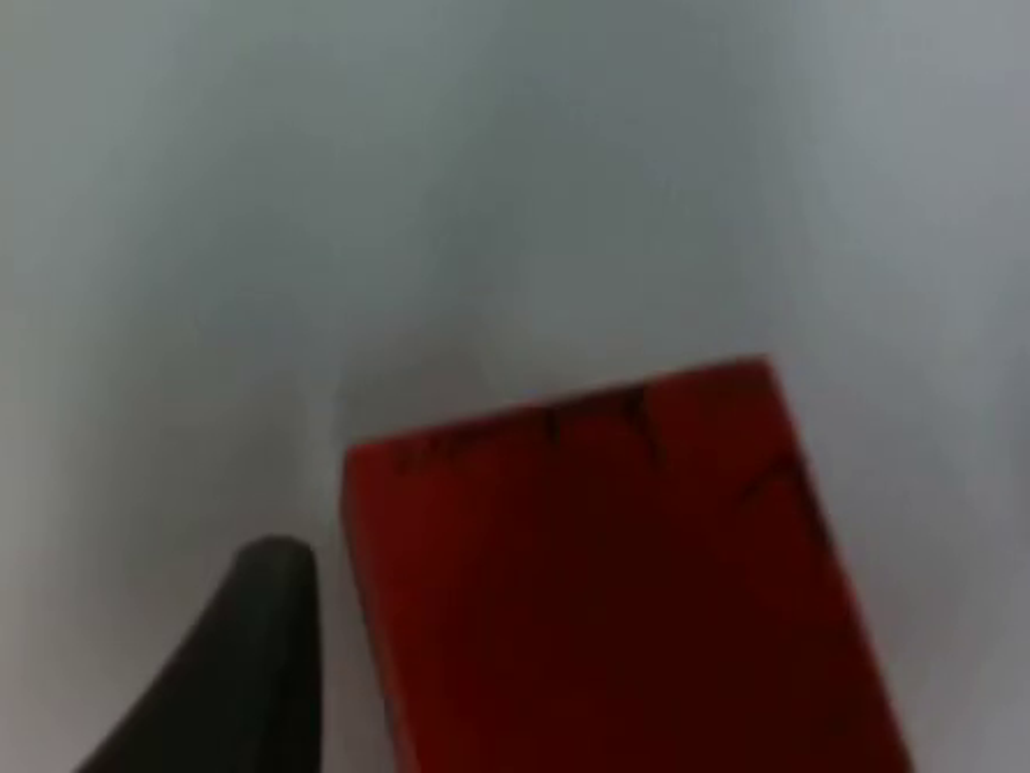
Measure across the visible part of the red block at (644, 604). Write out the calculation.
Real size ≈ 4.9 cm
Edges: (378, 664), (839, 562)
Size in the image = √((839 - 378)² + (664 - 562)²) = 472 px
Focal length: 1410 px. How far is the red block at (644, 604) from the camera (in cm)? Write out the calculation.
Distance from the camera = focal length · real size / size in the image = 1410 · 4.9 / 472 = 14.6 cm
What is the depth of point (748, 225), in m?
0.215
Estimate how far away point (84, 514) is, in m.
0.193
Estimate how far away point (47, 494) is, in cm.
19.4
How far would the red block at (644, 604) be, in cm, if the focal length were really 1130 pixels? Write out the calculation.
Distance from the camera = focal length · real size / size in the image = 1130 · 4.9 / 472 = 11.7 cm
